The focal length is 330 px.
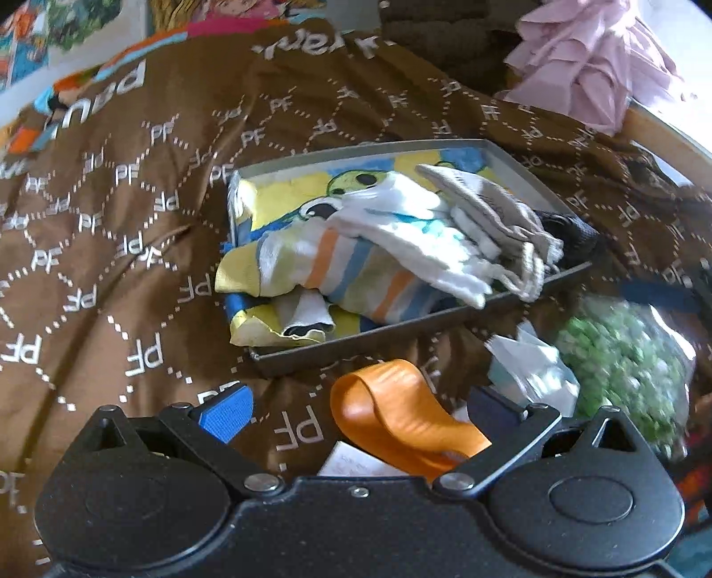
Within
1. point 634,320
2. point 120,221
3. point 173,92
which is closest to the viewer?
point 634,320

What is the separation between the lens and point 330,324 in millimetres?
219

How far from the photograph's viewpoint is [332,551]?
43mm

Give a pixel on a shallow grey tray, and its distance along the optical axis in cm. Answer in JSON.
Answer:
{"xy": [528, 184], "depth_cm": 36.1}

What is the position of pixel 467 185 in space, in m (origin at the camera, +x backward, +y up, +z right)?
(-0.280, 0.111, 0.098)

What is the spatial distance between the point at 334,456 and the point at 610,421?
0.12 metres

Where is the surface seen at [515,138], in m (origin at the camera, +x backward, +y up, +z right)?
(-0.388, 0.237, 0.218)

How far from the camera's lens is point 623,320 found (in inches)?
8.32

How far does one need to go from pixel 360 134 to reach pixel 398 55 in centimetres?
18.8

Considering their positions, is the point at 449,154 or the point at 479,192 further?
the point at 449,154

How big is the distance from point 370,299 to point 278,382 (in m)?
0.09

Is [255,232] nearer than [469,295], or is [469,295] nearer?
[469,295]

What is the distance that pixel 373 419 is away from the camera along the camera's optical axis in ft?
0.59

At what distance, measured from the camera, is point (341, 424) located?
0.608ft

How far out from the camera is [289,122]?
392mm

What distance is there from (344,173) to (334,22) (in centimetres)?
77.5

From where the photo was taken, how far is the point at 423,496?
57 millimetres

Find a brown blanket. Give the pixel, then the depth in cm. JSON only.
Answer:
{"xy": [111, 214], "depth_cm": 27.3}

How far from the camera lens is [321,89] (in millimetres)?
399
